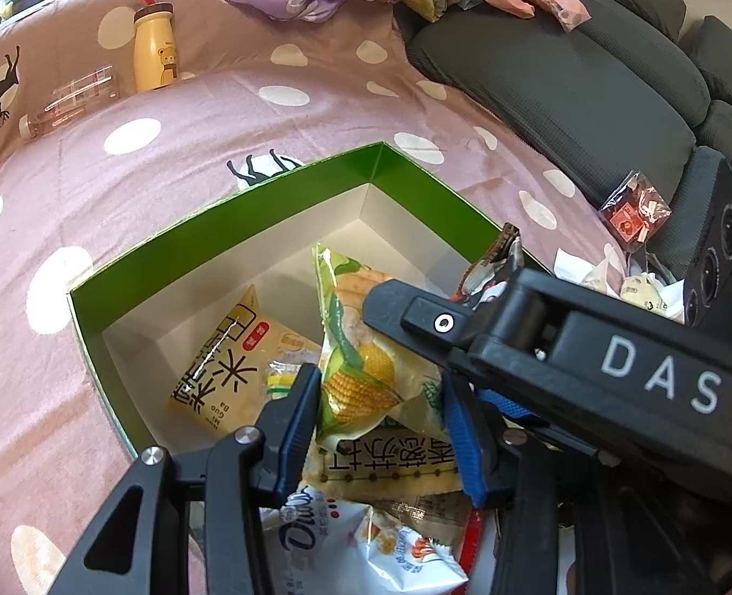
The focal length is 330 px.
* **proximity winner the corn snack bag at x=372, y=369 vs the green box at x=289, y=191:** corn snack bag
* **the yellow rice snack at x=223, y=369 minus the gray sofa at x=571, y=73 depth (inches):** -12.5
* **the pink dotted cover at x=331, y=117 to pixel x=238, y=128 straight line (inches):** 4.7
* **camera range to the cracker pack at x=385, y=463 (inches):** 4.8
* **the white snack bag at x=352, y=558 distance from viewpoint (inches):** 3.0
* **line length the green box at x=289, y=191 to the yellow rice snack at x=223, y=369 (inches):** 3.9
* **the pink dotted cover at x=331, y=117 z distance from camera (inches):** 14.1
